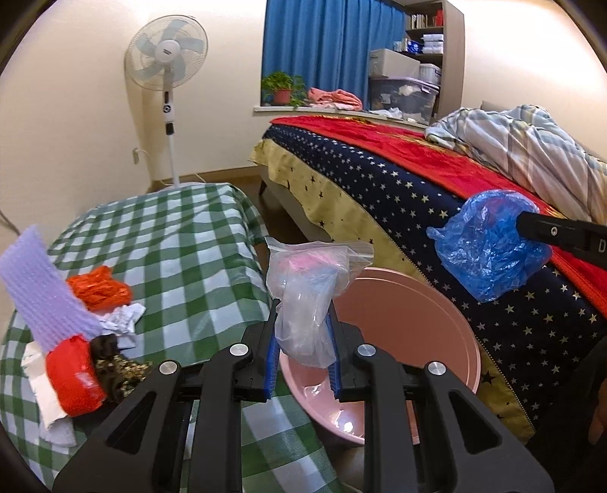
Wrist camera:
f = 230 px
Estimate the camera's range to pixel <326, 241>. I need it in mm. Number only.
592
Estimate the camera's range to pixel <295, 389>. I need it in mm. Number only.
176
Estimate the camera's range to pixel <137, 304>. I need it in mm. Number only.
220
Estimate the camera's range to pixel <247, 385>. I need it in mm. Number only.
65
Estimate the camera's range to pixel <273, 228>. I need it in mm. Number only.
1064
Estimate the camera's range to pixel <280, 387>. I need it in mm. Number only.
174
